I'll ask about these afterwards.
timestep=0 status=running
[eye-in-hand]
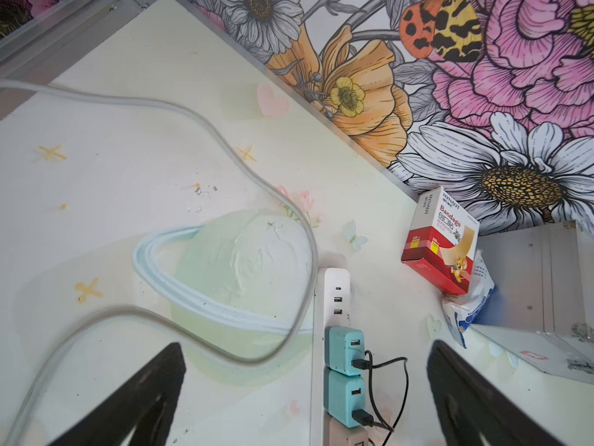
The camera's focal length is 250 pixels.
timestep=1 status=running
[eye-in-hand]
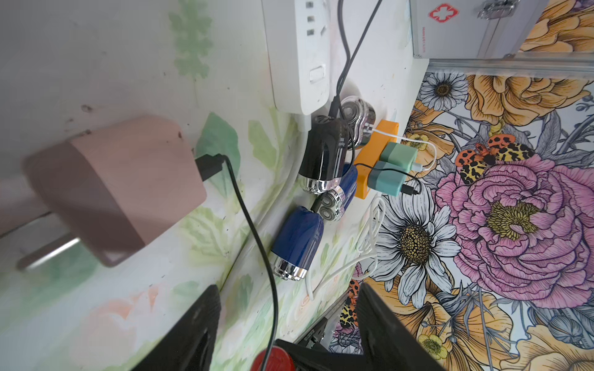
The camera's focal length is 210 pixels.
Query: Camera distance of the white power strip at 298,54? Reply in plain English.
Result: About 5.0 inches from the camera.
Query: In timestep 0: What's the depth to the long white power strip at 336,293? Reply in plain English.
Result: It's about 13.2 inches away.
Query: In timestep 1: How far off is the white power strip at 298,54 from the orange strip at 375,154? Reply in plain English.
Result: 10.1 inches
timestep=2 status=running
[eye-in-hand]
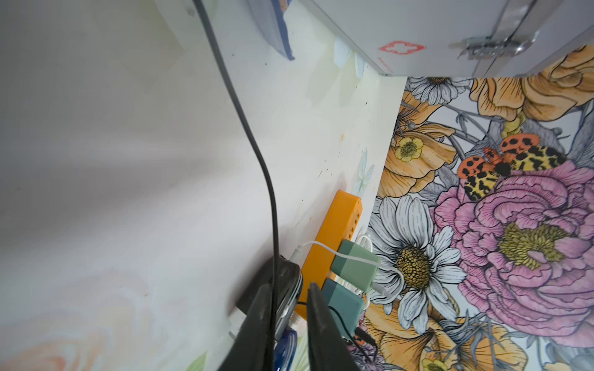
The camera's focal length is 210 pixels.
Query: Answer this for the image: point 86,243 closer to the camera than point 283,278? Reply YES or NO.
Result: YES
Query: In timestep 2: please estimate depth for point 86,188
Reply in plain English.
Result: Depth: 3.1 inches.
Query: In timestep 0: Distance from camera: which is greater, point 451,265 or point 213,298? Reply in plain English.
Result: Point 451,265 is deeper.
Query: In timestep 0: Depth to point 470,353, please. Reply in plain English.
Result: It's about 16.7 inches away.
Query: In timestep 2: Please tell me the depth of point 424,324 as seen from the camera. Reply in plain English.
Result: Approximately 21.5 inches.
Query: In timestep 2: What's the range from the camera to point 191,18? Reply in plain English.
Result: The camera is 3.6 inches from point 191,18.
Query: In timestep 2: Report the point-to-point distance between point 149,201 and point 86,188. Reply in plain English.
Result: approx 0.9 inches
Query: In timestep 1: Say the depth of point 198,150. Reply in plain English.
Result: 4.7 inches.
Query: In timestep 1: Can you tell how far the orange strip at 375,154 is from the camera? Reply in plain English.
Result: It's roughly 13.5 inches from the lens.
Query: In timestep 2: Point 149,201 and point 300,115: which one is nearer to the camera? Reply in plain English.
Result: Point 149,201 is in front.
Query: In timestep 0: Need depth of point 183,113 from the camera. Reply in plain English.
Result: Looks like 12.7 inches.
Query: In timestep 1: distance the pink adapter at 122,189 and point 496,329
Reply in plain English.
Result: roughly 31.8 inches
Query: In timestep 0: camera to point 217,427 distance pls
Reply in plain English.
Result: Close to 10.7 inches.
